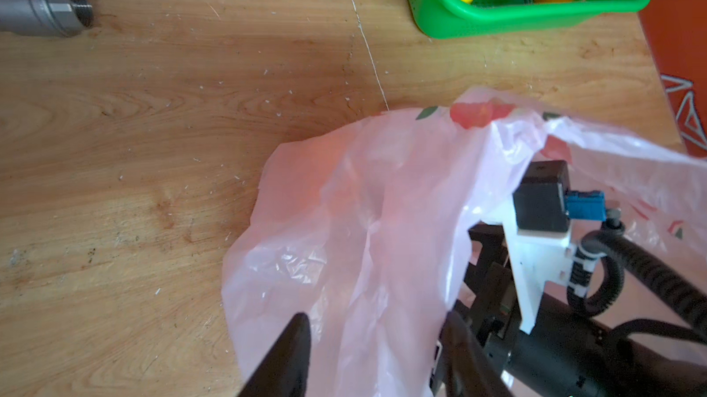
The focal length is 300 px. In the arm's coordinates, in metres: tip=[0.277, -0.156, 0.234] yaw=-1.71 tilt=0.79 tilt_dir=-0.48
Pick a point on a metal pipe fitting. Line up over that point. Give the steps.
Metal pipe fitting: at (30, 4)
Where the gripper would land: (302, 273)
Error right in the picture ≈ -0.227 m
Error up in the picture ≈ 0.199 m
Picture right, in the arm's axes = (cos(yaw), sin(yaw)) = (cos(-1.71), sin(-1.71)) = (-0.139, -0.990)
Picture up, in the arm's axes = (-sin(yaw), cos(yaw)) = (0.990, -0.139)
Move = error right × picture right + error up × picture up = -0.227 × (-0.139, -0.990) + 0.199 × (0.990, -0.139) = (0.229, 0.197) m
Goal = tip + move = (0.277, -0.156) + (0.229, 0.197) = (0.506, 0.041) m
Length of the move = √(0.229² + 0.197²) = 0.302 m
Lined up to begin with (within 0.02 m)? 0.302 ≥ 0.02, so no
